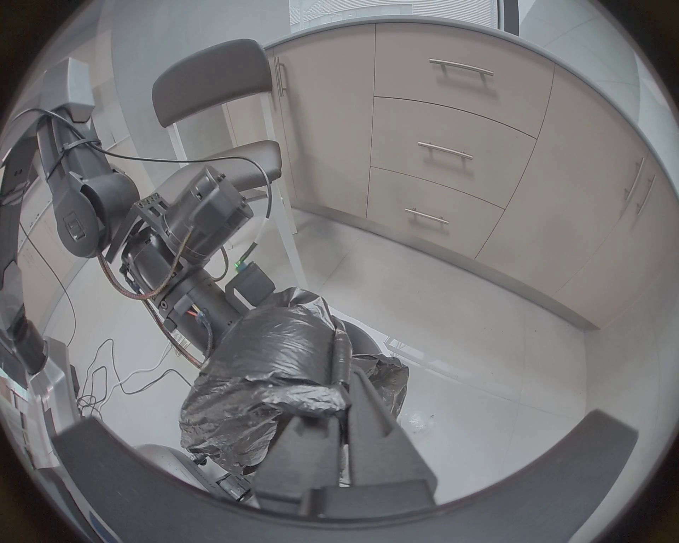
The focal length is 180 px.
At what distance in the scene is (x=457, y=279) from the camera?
0.659 metres

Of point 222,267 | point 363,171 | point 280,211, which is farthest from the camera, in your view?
point 222,267

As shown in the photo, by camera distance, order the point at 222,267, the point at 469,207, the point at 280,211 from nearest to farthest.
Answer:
the point at 280,211 → the point at 469,207 → the point at 222,267

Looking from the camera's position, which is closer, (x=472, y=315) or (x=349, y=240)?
(x=472, y=315)

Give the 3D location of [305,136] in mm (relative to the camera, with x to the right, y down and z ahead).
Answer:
(-132, -503, 575)

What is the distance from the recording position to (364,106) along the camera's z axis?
16.17 inches

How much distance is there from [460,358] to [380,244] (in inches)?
21.23

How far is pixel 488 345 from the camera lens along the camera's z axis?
483 millimetres

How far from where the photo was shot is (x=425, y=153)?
0.430 m

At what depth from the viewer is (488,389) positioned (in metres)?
0.398

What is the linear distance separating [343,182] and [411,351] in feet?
2.080

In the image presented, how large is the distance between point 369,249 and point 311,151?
459 millimetres

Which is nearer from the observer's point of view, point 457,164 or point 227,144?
point 457,164

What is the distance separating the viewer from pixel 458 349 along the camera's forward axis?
488 millimetres

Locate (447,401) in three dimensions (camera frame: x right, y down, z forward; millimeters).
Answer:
(294, 358, 397)

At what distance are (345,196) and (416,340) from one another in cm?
58.4

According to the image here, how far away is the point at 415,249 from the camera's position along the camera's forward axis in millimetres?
765

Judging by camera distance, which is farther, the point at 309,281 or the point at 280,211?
the point at 309,281

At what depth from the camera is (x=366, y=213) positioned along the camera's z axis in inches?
27.71

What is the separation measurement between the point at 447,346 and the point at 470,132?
1.987ft

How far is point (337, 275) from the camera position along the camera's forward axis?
68.8cm

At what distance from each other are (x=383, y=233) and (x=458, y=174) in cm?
41.6

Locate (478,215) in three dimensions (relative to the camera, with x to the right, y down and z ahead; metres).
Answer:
(0.420, -0.176, 0.462)
